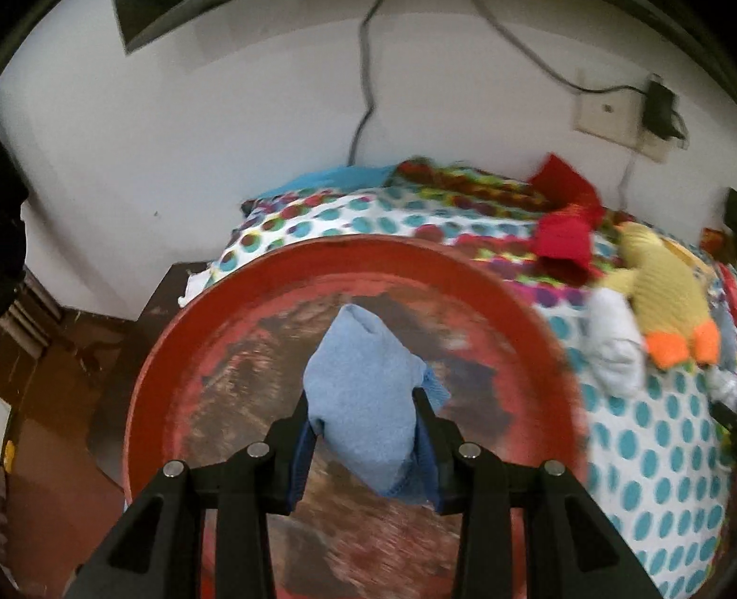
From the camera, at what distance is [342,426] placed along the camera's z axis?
3.91 inches

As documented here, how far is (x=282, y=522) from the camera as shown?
0.143 meters

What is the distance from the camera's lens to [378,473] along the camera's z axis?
0.097m

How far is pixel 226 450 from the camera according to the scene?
0.582 feet

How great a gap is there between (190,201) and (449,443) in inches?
22.41

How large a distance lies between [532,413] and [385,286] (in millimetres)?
164

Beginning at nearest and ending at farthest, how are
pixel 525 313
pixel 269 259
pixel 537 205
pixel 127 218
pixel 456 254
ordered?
pixel 525 313, pixel 456 254, pixel 269 259, pixel 537 205, pixel 127 218

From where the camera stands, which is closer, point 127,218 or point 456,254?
point 456,254

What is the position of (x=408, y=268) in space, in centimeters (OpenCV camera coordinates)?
(3.5, -2.7, 25.4)

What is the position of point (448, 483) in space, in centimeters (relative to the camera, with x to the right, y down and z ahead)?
(2.2, 5.0, 6.5)

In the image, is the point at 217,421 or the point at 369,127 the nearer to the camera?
the point at 217,421

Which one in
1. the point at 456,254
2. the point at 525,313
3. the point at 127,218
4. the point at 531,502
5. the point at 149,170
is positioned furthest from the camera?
the point at 127,218

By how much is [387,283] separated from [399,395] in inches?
6.51

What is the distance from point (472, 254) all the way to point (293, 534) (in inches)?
11.14

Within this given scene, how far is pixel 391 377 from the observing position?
0.109 meters

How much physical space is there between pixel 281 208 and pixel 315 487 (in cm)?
29.6

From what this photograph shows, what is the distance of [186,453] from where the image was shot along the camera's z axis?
175mm

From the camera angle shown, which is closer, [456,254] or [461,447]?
[461,447]

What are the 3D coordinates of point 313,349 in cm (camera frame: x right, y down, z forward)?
(-4.4, 4.0, 22.9)

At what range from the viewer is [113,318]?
1.119m

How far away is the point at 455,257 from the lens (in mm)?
225

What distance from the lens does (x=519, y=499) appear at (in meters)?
0.060

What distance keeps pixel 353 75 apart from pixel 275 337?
0.305 m
